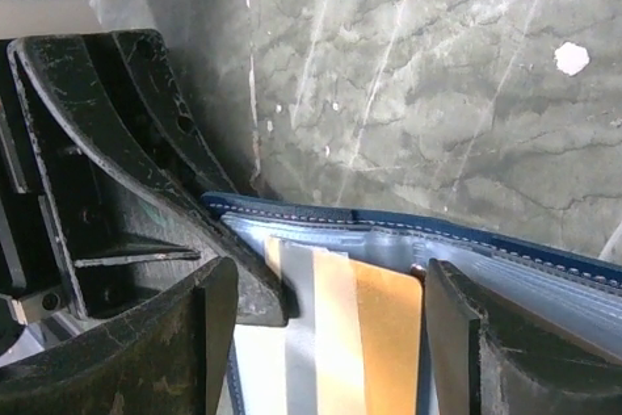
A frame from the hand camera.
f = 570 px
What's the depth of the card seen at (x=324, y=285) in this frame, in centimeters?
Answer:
Its depth is about 17.0 centimetres.
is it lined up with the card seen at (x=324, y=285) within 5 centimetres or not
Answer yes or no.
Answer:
Yes
